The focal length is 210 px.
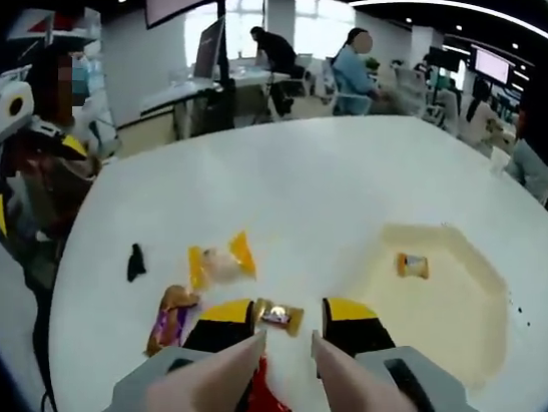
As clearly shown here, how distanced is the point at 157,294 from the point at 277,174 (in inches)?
10.18

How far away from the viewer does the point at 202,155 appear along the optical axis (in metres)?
0.427

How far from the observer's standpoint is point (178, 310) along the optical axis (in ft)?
0.533

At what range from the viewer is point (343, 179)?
34.3 cm

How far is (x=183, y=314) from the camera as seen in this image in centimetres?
16.9

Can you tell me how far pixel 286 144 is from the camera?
0.450 metres

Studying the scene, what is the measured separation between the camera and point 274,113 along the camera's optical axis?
1917 mm

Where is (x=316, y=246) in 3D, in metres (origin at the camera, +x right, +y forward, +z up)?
(0.048, 0.239, -0.047)

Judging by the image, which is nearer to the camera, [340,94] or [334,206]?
[334,206]

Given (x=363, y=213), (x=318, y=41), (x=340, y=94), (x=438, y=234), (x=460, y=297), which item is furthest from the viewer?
(x=318, y=41)

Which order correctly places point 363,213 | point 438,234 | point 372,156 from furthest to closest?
point 372,156 → point 363,213 → point 438,234

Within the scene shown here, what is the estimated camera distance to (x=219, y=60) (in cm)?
63.8

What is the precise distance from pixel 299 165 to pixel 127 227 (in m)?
0.310

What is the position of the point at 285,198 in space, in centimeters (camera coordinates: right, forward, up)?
(1.6, 30.7, 1.0)

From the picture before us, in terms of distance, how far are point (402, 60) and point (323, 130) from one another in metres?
6.215

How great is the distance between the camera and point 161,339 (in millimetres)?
137

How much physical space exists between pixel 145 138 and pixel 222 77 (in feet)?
9.106

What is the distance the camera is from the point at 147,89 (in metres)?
3.202

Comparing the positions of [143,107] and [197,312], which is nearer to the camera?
[197,312]

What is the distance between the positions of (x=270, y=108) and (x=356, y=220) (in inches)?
74.60

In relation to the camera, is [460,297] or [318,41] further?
[318,41]

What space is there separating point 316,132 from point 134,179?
439 millimetres

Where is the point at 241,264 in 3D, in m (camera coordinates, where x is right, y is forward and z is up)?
(-0.033, 0.206, -0.058)
